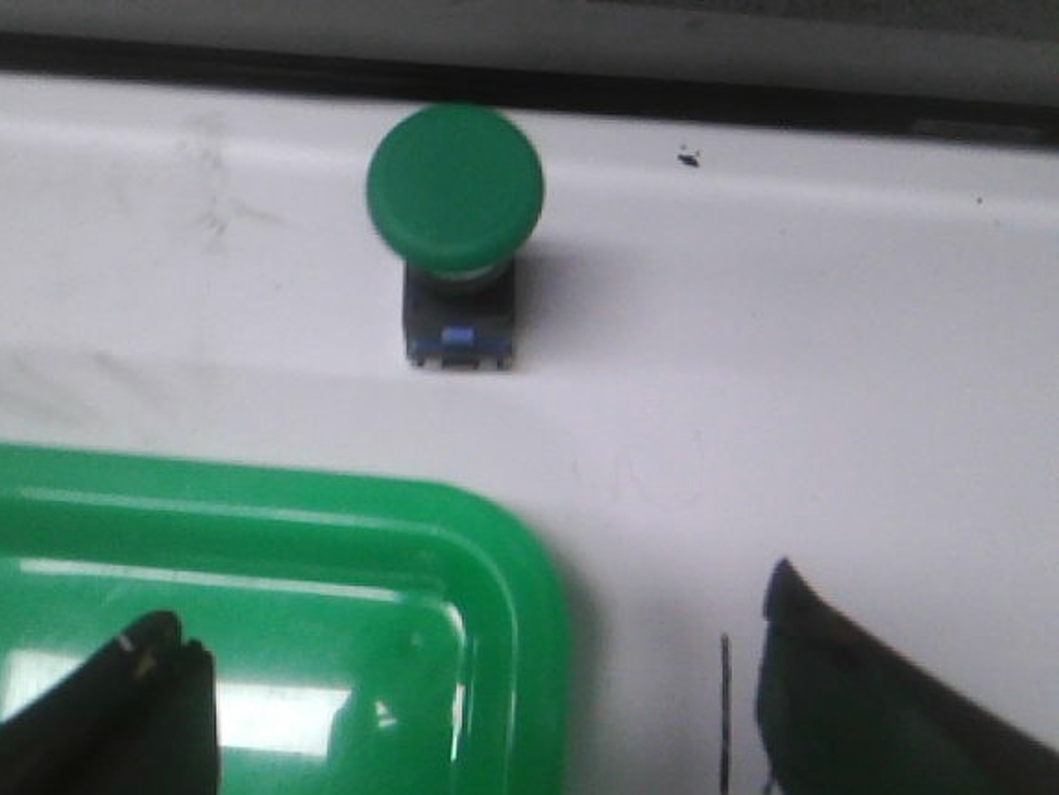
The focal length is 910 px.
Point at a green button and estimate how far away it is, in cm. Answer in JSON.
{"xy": [457, 189], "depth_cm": 19.4}
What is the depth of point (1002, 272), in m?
0.267
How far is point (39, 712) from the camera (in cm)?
8.7
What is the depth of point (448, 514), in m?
0.217
